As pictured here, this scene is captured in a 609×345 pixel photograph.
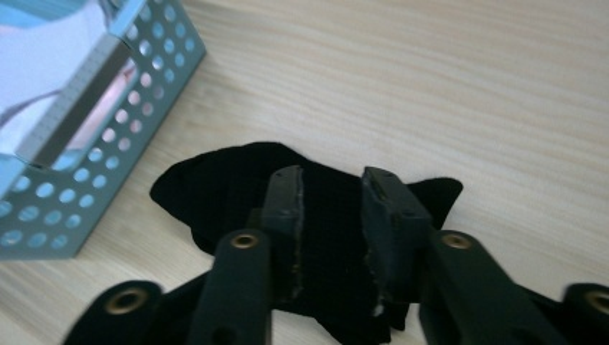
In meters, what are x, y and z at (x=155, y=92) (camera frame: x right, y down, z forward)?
(-0.107, -0.058, 0.225)

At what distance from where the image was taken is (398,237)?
0.243 feet

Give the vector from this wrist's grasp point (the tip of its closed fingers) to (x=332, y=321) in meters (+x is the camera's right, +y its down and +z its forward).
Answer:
(0.007, 0.078, 0.065)

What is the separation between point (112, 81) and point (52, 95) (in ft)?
0.342

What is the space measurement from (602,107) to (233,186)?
0.811ft

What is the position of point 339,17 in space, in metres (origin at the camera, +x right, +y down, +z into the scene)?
(0.029, -0.126, 0.255)

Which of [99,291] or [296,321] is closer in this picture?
[296,321]

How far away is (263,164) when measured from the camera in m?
0.216

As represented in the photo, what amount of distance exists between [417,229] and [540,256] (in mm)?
159

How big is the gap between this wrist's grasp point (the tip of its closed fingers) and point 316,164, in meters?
0.104

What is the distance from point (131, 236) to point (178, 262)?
0.042 meters

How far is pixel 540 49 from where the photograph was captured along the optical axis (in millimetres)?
221

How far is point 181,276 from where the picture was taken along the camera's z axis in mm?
206

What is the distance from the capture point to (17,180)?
0.494 feet

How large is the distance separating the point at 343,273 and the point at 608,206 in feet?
0.530

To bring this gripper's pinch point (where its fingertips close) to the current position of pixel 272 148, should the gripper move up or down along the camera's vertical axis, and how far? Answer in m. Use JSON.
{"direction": "up", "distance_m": 0.023}

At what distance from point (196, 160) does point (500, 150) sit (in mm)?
208

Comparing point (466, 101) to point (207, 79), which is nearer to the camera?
point (466, 101)

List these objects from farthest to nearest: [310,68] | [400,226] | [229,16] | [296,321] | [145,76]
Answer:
[229,16], [310,68], [145,76], [296,321], [400,226]

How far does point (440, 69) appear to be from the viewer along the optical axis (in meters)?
0.228

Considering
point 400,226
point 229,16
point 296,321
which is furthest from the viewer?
point 229,16

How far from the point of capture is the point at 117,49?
16.9 centimetres

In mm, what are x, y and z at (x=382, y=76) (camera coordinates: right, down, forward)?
(59, -71, 232)

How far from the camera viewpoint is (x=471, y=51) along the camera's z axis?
0.750 ft

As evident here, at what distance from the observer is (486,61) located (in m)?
0.225

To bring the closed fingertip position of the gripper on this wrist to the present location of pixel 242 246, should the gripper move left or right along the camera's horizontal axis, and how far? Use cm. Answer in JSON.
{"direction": "left", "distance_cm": 2.3}

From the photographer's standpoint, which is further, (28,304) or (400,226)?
(28,304)
